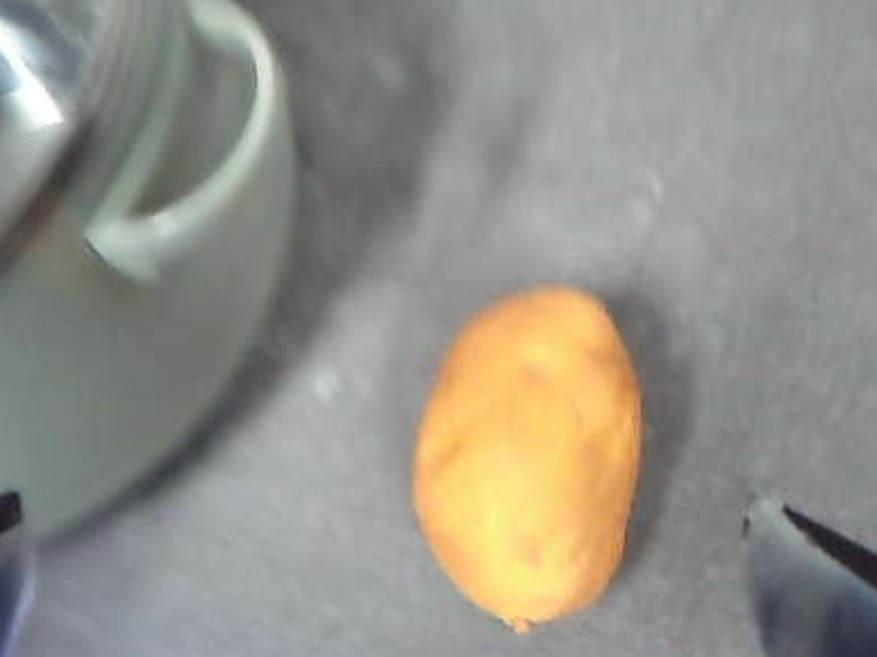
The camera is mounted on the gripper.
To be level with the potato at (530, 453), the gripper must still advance 12 centimetres.
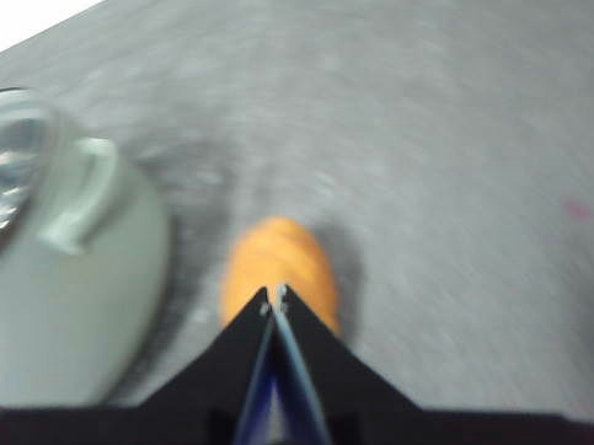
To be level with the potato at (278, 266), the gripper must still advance 15 centimetres.
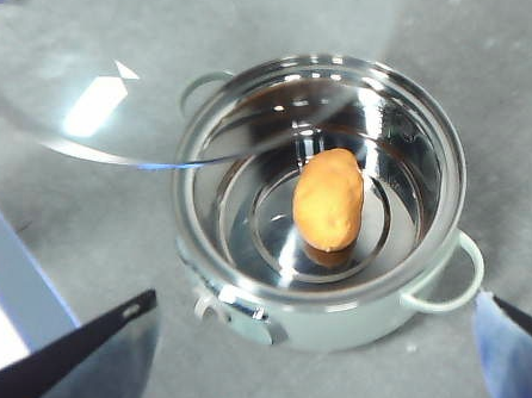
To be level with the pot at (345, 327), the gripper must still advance 23 centimetres.
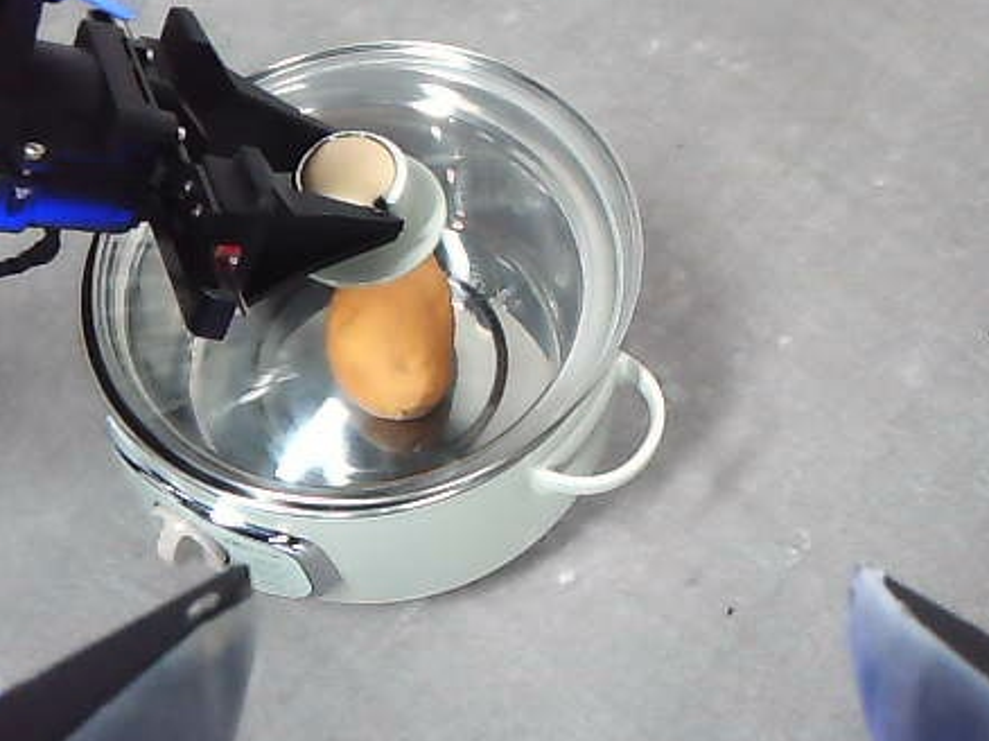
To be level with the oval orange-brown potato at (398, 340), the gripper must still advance 34 centimetres.
